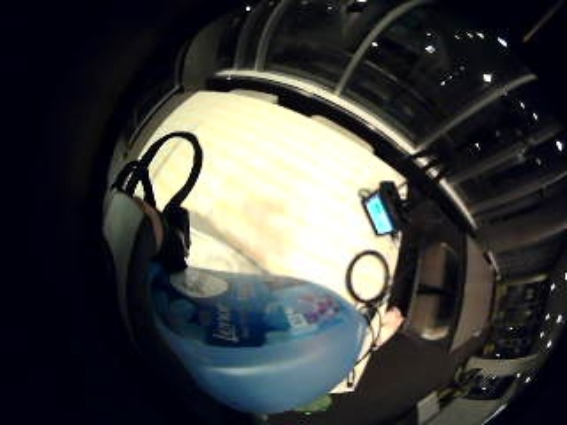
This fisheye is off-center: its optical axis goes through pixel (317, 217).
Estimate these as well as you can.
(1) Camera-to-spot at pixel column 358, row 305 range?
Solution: 34 centimeters.
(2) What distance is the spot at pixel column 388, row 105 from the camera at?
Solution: 93 centimeters.
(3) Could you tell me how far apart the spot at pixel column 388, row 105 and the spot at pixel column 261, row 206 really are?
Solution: 148 centimeters.
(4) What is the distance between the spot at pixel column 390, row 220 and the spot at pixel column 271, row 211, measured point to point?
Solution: 32 centimeters.
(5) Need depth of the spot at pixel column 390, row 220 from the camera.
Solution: 34 centimeters.
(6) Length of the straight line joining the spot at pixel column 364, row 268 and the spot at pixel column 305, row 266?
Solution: 18 centimeters.
